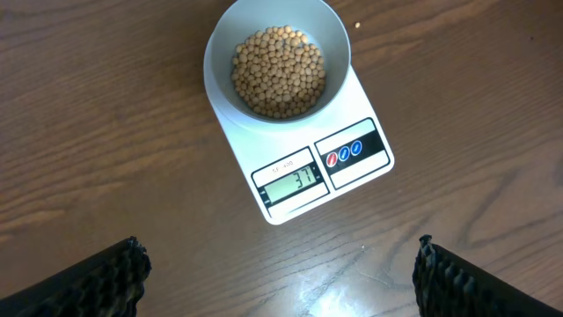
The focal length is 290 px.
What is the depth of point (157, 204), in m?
0.313
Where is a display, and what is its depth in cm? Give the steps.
Pixel: (294, 181)
Endpoints: (267, 194), (312, 173)
Size in pixels = √((312 − 267)² + (194 − 173)²) = 50 px
Physical size ≈ 5.1 cm
Distance = focal length × physical size / size in pixels = 290 × 5.1 / 50 = 29.6 cm
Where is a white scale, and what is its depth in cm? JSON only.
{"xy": [308, 158], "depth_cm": 29.9}
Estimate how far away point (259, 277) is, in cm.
31.0
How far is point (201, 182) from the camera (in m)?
0.315
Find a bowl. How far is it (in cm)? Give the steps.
Pixel: (251, 16)
Endpoints: (211, 61), (349, 61)
Size in pixels = 349 − 211 = 138 px
Physical size ≈ 11.9 cm
Distance = focal length × physical size / size in pixels = 290 × 11.9 / 138 = 25.0 cm
